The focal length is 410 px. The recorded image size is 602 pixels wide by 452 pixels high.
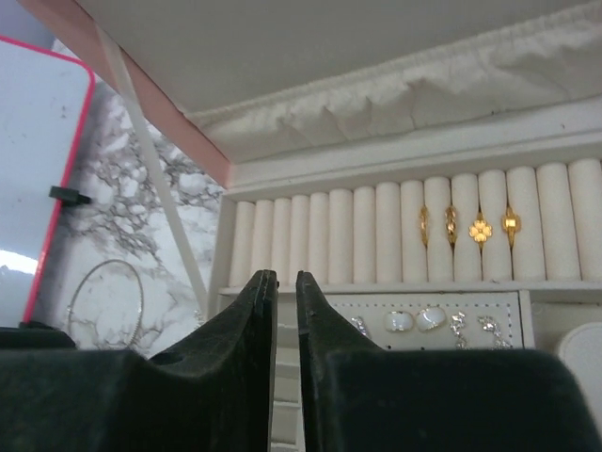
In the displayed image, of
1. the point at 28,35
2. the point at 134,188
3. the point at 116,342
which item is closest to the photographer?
the point at 116,342

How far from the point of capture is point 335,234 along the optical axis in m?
0.239

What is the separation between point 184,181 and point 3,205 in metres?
0.210

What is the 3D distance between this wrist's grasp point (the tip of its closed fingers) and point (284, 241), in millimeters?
106

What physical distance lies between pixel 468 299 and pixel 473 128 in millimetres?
85

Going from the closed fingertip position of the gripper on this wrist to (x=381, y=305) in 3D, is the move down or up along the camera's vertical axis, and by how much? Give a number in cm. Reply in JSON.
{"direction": "down", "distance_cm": 2.1}

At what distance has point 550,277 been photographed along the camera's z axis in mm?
183

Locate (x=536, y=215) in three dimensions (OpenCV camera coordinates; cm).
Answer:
(11.2, -0.5, 19.3)

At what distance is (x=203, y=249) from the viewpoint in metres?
0.374

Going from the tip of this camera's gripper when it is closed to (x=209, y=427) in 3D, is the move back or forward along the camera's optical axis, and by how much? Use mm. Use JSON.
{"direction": "back", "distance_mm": 95}

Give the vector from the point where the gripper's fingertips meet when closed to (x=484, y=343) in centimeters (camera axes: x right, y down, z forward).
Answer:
(8.7, 3.2, 3.1)

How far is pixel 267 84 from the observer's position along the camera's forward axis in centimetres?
20.9

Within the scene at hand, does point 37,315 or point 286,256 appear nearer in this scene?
point 286,256

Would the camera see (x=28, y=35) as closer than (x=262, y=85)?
No

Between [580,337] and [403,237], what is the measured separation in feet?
0.297

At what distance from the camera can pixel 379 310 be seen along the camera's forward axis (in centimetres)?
20.8

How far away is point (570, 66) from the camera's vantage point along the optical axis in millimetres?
169

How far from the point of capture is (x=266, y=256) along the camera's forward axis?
0.845 feet

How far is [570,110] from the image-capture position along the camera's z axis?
186mm

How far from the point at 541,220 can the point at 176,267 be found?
0.303 metres

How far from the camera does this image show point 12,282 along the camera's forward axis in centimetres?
42.9

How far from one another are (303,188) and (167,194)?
3.11 inches

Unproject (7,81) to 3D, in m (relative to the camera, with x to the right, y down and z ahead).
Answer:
(-0.337, -0.166, 0.463)

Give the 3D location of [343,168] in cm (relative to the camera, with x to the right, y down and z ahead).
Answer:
(2.5, -3.3, 23.7)

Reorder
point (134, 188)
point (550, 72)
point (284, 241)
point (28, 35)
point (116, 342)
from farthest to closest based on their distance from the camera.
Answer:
point (28, 35) → point (134, 188) → point (116, 342) → point (284, 241) → point (550, 72)

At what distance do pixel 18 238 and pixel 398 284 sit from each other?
0.426 metres

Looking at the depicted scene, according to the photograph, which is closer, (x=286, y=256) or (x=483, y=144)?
(x=483, y=144)
